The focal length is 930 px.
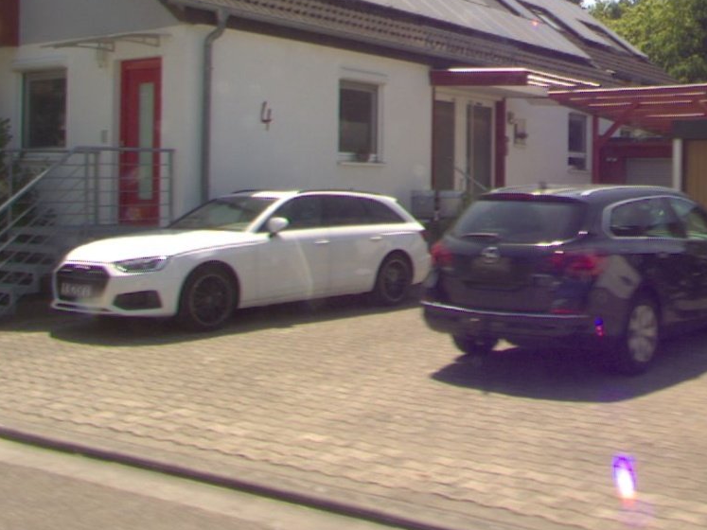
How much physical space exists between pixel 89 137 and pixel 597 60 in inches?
531

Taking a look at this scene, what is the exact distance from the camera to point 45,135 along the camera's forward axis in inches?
584

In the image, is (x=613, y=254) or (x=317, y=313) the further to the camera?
(x=317, y=313)

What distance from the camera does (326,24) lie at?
13.6 metres

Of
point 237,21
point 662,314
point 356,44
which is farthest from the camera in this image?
point 356,44

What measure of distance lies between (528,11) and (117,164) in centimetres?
1233

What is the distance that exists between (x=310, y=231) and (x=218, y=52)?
3.12 meters

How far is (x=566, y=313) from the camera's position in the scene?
256 inches

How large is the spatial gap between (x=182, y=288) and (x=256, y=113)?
4017 millimetres

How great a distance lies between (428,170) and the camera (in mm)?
16099

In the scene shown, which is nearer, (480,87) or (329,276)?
(329,276)

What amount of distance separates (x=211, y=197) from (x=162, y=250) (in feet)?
9.59

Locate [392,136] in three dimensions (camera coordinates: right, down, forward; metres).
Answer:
(0.65, -2.02, 15.36)

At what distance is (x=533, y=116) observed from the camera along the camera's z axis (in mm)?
18545

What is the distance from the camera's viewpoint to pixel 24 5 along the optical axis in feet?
48.3

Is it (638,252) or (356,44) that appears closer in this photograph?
(638,252)

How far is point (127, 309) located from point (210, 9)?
4.35 metres

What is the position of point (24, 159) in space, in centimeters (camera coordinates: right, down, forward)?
(-464, -153, 1478)

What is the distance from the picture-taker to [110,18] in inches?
528

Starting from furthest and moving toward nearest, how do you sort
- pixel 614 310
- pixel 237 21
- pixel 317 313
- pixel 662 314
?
pixel 237 21, pixel 317 313, pixel 662 314, pixel 614 310

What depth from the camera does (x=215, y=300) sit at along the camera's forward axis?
10179mm

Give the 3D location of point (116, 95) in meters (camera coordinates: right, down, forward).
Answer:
(-3.11, -2.25, 13.45)

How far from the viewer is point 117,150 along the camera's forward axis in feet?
44.5
